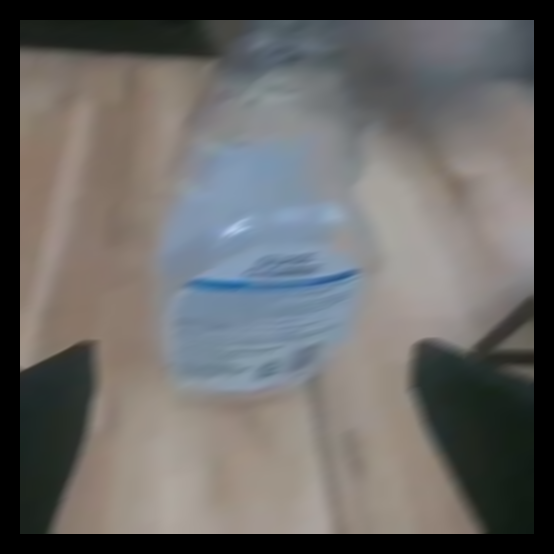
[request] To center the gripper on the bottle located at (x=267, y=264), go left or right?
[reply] right
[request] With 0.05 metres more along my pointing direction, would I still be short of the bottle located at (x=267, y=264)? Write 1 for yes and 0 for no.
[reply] 1
